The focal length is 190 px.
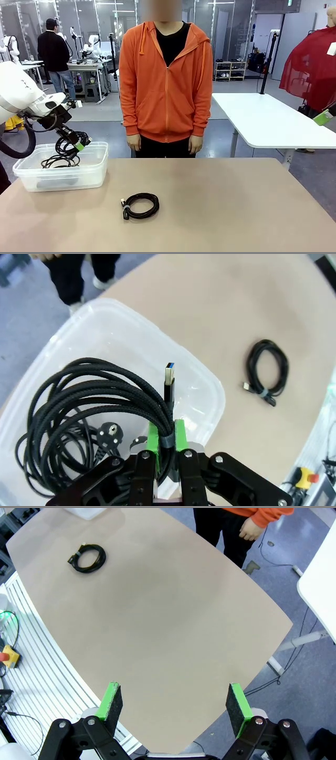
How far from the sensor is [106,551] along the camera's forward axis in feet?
1.925

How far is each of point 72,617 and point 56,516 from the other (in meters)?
0.562

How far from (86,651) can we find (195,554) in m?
0.463

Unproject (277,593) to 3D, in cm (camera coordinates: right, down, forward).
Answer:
(102.0, -42.7, 154.0)

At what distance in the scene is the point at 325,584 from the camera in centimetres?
58.7

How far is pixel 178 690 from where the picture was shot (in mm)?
504

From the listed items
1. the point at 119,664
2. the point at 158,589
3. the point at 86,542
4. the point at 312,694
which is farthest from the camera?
the point at 312,694

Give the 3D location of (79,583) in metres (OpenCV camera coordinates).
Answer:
(-0.295, -0.184, 0.563)

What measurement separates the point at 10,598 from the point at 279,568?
7.130 ft

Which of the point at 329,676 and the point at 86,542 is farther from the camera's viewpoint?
the point at 329,676

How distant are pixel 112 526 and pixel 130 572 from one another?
0.783 ft

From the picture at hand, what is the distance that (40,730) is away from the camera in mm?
600

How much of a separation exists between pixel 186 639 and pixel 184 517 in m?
1.719

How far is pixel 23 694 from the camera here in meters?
0.630

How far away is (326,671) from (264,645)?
1.570 metres

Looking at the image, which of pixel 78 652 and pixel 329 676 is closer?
pixel 78 652

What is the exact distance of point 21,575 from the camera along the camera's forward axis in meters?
0.576

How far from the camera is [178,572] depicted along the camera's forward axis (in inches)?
22.42

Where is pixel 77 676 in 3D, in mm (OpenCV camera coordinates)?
(-342, 142, 647)

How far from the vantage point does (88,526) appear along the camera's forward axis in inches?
24.16

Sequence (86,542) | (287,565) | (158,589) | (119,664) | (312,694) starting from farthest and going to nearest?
(287,565) → (312,694) → (86,542) → (158,589) → (119,664)

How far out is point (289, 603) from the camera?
1.520 m

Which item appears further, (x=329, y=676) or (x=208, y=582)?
(x=329, y=676)
